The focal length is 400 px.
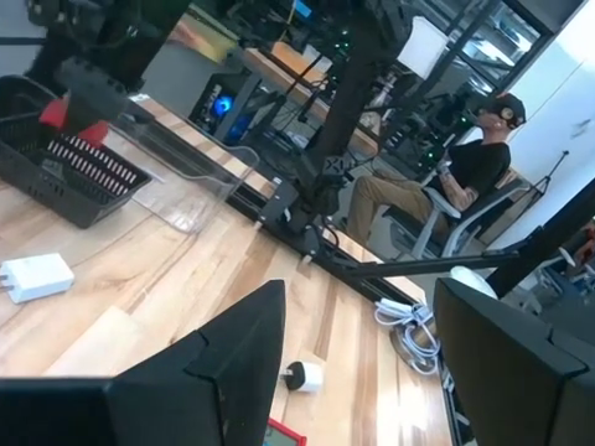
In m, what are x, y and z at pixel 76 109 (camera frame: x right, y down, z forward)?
(-0.238, -0.123, 0.453)

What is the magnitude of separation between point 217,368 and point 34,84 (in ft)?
2.142

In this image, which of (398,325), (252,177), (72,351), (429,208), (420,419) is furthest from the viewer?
(429,208)

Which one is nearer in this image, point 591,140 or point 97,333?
point 97,333

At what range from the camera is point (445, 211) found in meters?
2.243

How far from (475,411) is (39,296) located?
42.3 centimetres

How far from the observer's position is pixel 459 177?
7.419 ft

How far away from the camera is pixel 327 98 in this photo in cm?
202.0

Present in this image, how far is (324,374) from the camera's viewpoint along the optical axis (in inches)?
21.09

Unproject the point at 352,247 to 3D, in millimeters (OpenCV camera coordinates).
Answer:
(123, 53, 879)

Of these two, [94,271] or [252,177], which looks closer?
[94,271]

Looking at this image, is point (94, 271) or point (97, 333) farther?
point (94, 271)

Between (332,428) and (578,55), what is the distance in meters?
4.582

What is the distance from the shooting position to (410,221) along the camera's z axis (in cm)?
242.7

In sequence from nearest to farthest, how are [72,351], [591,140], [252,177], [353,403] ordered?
[72,351] < [353,403] < [252,177] < [591,140]

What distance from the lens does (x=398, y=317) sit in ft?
2.352

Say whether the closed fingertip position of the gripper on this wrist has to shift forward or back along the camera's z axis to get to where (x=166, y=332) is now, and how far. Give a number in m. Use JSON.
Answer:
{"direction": "forward", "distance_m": 0.342}

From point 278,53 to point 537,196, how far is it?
342.9 centimetres

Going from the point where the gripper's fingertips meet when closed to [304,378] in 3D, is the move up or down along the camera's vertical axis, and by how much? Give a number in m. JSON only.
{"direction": "down", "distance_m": 0.164}

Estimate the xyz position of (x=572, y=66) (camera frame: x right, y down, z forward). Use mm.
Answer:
(2695, -1542, 3718)

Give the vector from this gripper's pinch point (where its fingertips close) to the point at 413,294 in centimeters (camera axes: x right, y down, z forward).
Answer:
(23.6, 13.6, 75.2)

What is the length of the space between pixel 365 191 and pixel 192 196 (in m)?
1.840

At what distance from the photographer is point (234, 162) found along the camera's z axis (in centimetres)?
84.2

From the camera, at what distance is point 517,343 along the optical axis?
65mm

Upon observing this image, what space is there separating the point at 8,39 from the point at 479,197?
293.8 cm

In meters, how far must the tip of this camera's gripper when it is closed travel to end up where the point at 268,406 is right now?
0.038

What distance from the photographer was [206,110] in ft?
8.837
